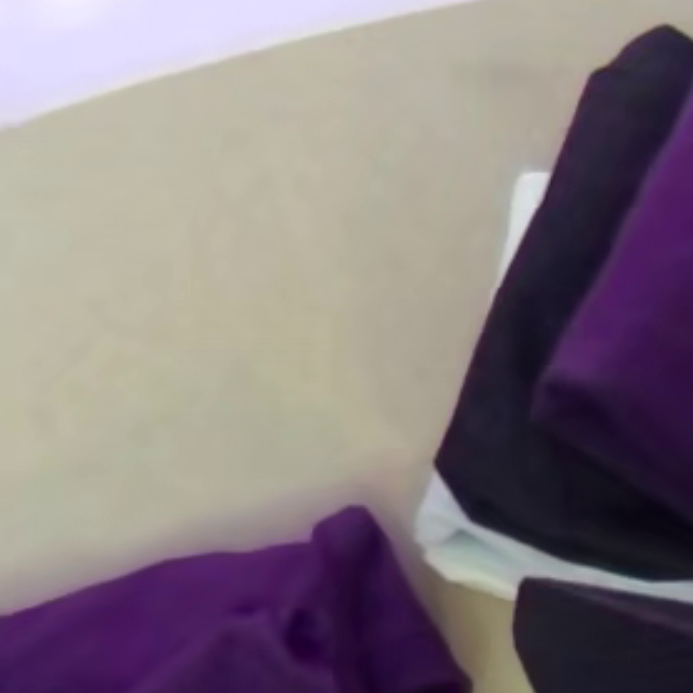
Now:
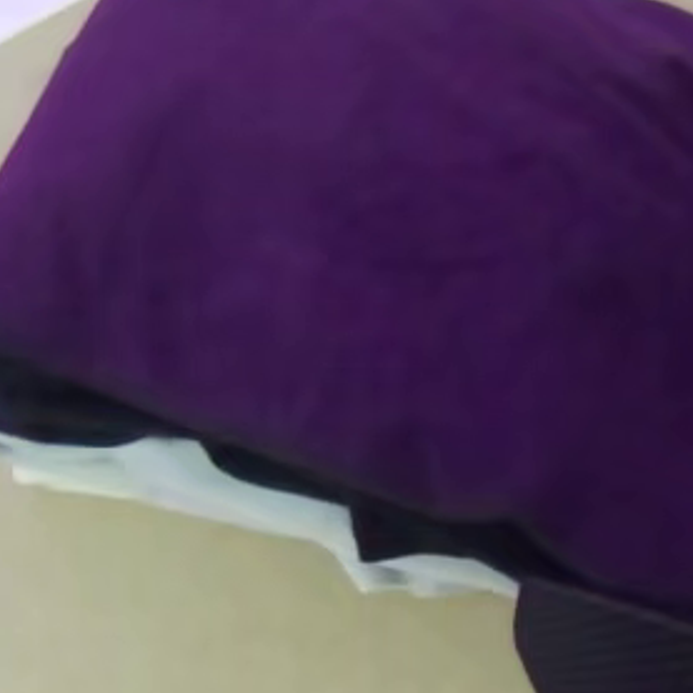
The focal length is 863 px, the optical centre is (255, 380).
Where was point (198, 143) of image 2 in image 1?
out of view
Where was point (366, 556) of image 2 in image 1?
out of view
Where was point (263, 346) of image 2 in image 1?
out of view
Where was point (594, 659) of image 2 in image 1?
on the gripper
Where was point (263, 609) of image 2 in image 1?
out of view
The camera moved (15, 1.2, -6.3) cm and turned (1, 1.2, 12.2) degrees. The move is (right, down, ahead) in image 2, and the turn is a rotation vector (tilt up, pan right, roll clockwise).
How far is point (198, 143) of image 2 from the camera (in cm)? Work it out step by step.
In image 1: out of view, so can't triangulate
Depth by eye: about 22.0 cm
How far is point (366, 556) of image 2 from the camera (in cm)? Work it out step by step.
In image 1: out of view, so can't triangulate
Depth by eye: about 25.4 cm
